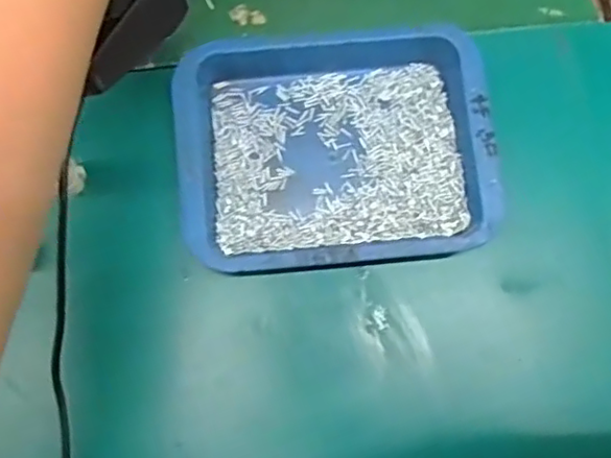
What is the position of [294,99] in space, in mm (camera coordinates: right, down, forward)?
(-6, -70, 351)

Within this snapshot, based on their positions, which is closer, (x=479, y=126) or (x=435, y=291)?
(x=479, y=126)

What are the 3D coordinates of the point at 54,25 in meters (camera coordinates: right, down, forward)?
(-0.079, -0.064, 0.206)

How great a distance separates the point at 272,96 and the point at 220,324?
0.14 metres

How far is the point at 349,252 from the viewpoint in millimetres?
317

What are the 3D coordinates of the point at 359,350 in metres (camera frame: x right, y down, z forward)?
(0.034, 0.075, 0.404)

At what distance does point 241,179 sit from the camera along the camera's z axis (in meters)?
0.34

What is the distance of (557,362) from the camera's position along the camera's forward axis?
38.5cm

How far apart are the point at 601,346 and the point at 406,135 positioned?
0.17 m

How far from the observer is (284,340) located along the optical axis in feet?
1.32

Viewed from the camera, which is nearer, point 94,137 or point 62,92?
point 62,92

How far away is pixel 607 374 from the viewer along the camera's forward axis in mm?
383

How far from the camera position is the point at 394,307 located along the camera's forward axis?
1.323 ft

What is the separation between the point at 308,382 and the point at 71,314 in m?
0.15

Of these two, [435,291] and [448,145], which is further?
[435,291]

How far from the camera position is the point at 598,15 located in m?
0.37

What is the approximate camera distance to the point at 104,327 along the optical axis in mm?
359

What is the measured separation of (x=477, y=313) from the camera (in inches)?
15.47

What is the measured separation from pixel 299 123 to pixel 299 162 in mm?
22

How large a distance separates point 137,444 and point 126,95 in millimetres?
193

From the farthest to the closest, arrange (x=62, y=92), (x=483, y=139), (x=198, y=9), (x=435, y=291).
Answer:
(x=435, y=291)
(x=198, y=9)
(x=483, y=139)
(x=62, y=92)

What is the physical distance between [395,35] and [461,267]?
14.5cm

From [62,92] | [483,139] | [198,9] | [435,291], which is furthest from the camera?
[435,291]
